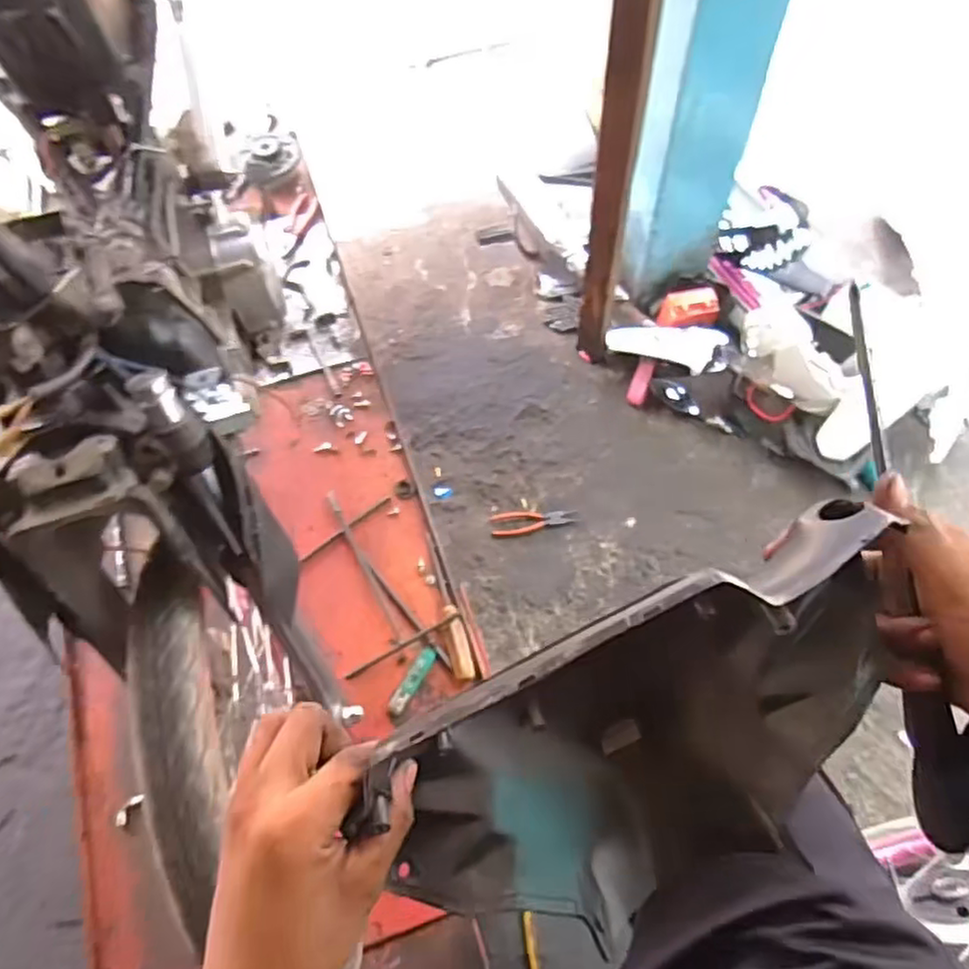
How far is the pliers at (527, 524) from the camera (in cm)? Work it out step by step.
Opposite edges: (490, 528), (576, 514)
Real span parallel to the image plane ≈ 20.3 cm
Span in the image = √((576 - 490)² + (528 - 514)²) = 87 px
Focal length ≈ 690 px
Depth = focal length · real span / span in the image = 690 · 20.3 / 87 = 161.0 cm
